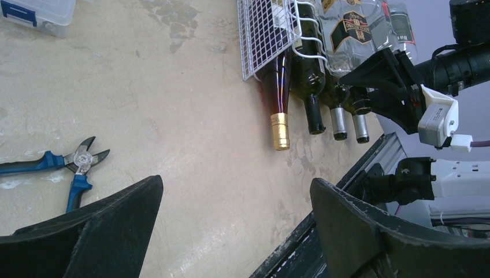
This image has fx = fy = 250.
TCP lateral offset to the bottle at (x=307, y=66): 12.3 cm right
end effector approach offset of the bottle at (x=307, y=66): 35.4 cm
